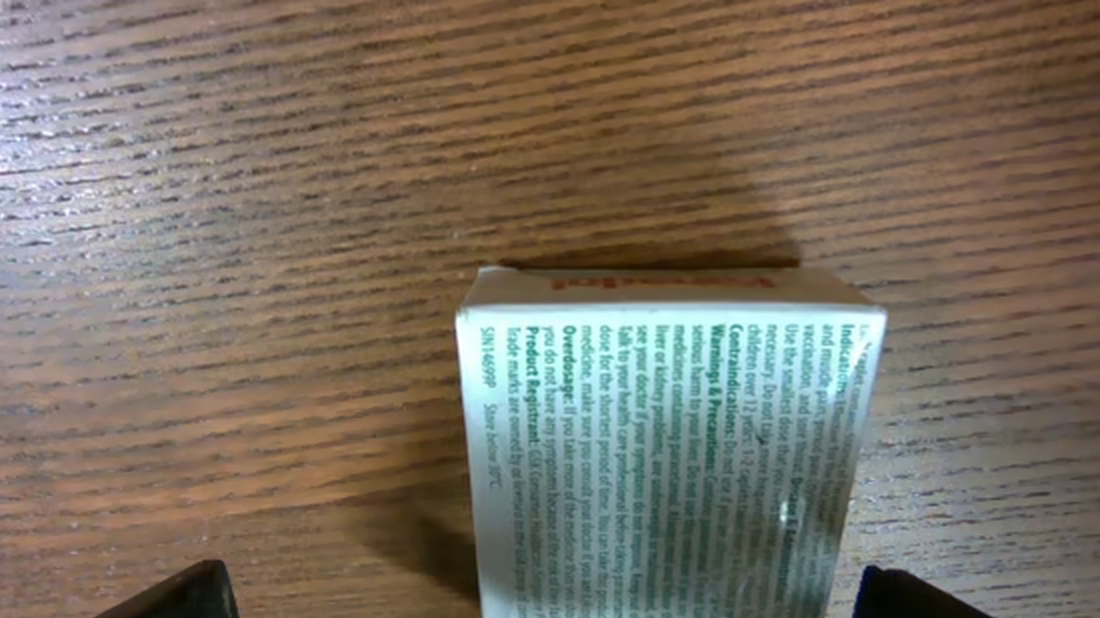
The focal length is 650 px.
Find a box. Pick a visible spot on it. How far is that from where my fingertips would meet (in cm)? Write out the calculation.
Where the fingertips would meet: pixel (560, 595), depth ≈ 9.5 cm
Box: pixel (669, 387), depth ≈ 7.8 cm
Forward = object depth - fingertip depth = 7.8 - 9.5 = -1.7 cm
Right of the fingertips ≈ 1.3 cm
Down from the fingertips ≈ -3.1 cm
Total distance = √(forward² + right² + down²) = √((-1.7)² + 1.3² + (-3.1)²) = 3.8 cm
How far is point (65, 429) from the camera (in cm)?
10.8
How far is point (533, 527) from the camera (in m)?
0.086
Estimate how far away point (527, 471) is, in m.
0.083
